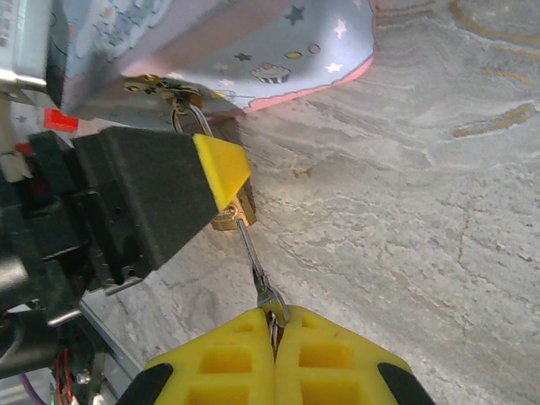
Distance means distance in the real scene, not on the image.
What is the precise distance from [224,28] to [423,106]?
0.080m

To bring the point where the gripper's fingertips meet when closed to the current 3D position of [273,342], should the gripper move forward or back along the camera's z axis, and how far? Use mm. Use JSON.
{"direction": "back", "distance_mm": 20}

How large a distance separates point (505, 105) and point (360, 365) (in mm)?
101

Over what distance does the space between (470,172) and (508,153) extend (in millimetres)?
12

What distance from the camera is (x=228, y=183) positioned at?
0.150 meters

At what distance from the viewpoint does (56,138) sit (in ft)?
0.390

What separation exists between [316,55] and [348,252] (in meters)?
0.084

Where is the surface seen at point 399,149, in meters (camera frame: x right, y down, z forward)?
(0.052, -0.022, 0.133)

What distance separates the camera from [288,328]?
79 mm

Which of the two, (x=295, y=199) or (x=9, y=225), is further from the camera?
(x=295, y=199)

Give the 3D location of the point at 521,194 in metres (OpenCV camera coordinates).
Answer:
(0.081, -0.003, 0.105)

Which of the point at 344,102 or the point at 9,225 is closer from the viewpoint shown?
the point at 9,225

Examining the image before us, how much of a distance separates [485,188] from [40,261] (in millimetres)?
150

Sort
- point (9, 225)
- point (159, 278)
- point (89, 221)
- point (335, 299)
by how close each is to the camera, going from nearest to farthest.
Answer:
point (9, 225) < point (89, 221) < point (335, 299) < point (159, 278)

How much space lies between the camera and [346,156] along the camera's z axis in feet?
0.490

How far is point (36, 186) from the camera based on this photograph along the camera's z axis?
0.115m

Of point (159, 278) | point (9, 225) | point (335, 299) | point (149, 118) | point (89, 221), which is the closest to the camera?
point (9, 225)

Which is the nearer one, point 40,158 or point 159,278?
point 40,158

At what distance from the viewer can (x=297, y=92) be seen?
162 millimetres

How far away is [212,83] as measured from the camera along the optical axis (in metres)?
0.152

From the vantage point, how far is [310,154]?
16.3 centimetres

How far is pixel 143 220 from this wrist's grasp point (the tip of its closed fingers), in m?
0.067

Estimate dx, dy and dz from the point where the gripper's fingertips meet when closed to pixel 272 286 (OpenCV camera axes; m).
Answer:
(-0.001, 0.009, 0.080)

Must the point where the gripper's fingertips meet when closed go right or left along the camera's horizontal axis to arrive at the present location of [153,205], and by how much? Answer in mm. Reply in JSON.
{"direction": "left", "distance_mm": 47}

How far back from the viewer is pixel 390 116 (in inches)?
5.38

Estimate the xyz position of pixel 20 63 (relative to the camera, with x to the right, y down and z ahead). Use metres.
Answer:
(-0.099, -0.055, 0.129)

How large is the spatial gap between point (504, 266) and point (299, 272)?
0.085 m
